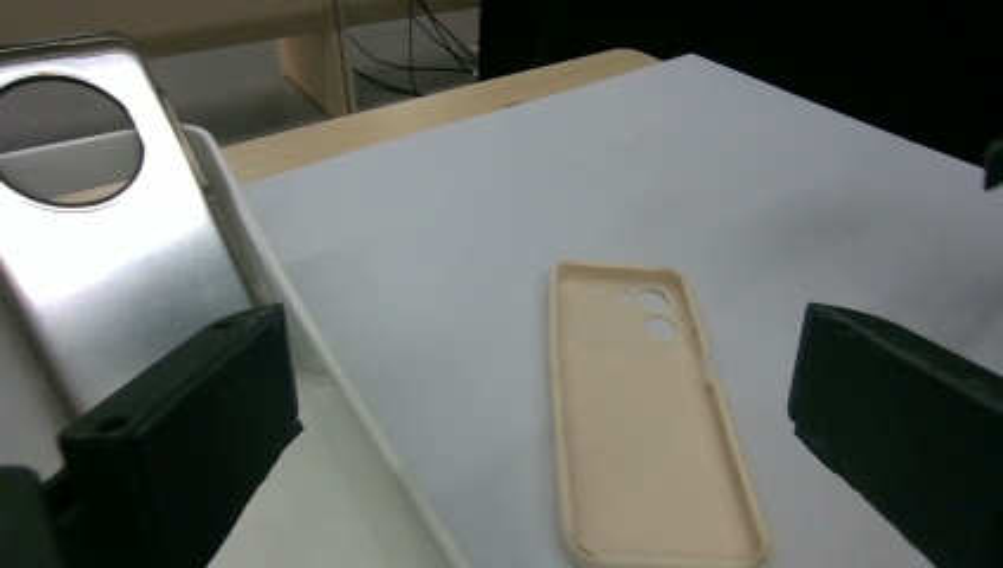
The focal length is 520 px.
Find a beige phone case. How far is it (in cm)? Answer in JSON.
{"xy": [658, 507], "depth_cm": 21.4}
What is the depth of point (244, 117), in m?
1.783
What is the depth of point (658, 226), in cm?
35.8
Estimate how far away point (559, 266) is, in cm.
30.9
